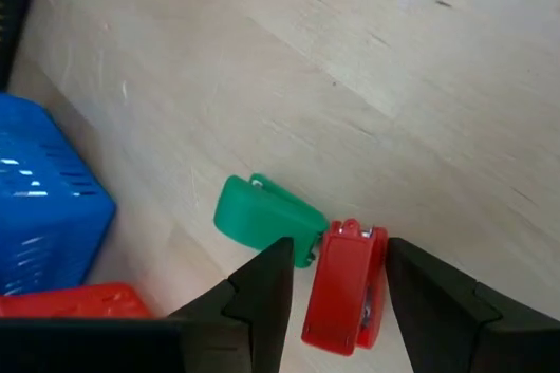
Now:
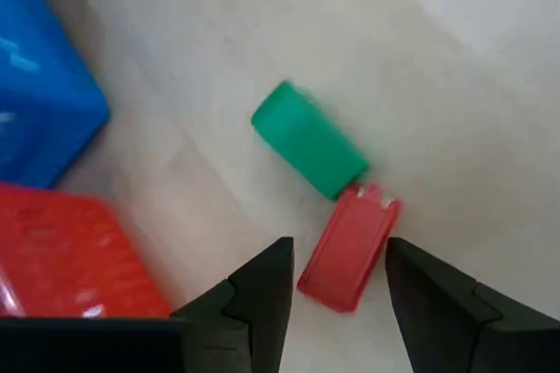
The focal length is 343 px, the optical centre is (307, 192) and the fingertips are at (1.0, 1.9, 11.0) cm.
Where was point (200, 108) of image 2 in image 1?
[181, 195]
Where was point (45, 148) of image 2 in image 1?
[68, 253]
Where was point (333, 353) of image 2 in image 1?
out of view
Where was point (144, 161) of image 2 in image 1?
[149, 244]
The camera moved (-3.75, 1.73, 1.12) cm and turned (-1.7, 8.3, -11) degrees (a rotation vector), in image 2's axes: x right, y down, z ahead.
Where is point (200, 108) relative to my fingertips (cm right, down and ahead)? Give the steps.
Match in image 1: (181, 195)
Lens distortion: small
With the camera's turn undone = (181, 195) rotated by (1.7, -8.3, 11) degrees = (124, 154)
Parallax in x = 124 − 200 = -76 px
Pixels from centre = 124 − 307 = -183 px
Depth = (focal length × move right − pixels from centre × move ahead) ÷ parallax = (343 × (-3.75) − (-183) × 1.12) ÷ (-76) = (-1286.25 − (-204.96)) ÷ (-76) = -1081.29 ÷ (-76) = 14.2 cm
Right of the camera = (x − centre x) × depth ÷ focal length = (200 − 307) × 14.2 ÷ 343 = -4.4 cm
Down from the camera = (y − centre y) × depth ÷ focal length = (108 − 192) × 14.2 ÷ 343 = -3.5 cm
From the fingertips = (right, down, depth) − fingertips = (-4.4, -3.5, 14.2) − (1.0, 1.9, 11.0) = (-5.4, -5.4, 3.2) cm
Is that point where the fingertips would close? no
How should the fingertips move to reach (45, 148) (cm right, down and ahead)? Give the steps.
Match in image 1: (68, 253)
Lens distortion: small
With the camera's turn undone = (68, 253) rotated by (1.7, -8.3, 11) degrees = (-21, 192)
Parallax in x = -21 − 45 = -66 px
Pixels from centre = -21 − 307 = -328 px
Depth = (focal length × move right − pixels from centre × move ahead) ÷ parallax = (343 × (-3.75) − (-328) × 1.12) ÷ (-66) = (-1286.25 − (-367.36)) ÷ (-66) = -918.89 ÷ (-66) = 13.9 cm
Right of the camera = (x − centre x) × depth ÷ focal length = (45 − 307) × 13.9 ÷ 343 = -10.6 cm
Down from the camera = (y − centre y) × depth ÷ focal length = (148 − 192) × 13.9 ÷ 343 = -1.8 cm
From the fingertips = (right, down, depth) − fingertips = (-10.6, -1.8, 13.9) − (1.0, 1.9, 11.0) = (-11.6, -3.7, 2.9) cm
Is that point where the fingertips would close? no
